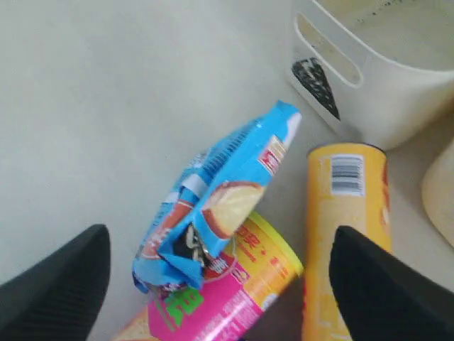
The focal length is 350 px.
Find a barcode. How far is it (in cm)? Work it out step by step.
Position in the image: (347, 166)
Opposite edges: (348, 154), (348, 195)
Size in the image = 195 − 154 = 41 px
Real size ≈ 3.4 cm
Depth = focal length × real size ÷ size in the image = 350 × 3.4 ÷ 41 = 29.0 cm
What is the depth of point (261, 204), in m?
0.342
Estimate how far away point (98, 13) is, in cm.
47.3
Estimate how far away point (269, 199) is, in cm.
34.3
